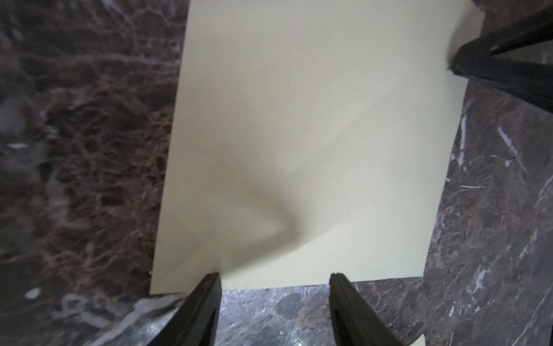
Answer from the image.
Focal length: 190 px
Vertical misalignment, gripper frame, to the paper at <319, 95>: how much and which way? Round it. up 8 cm
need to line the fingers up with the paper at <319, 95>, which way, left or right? right
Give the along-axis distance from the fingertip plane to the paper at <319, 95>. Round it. 5 cm
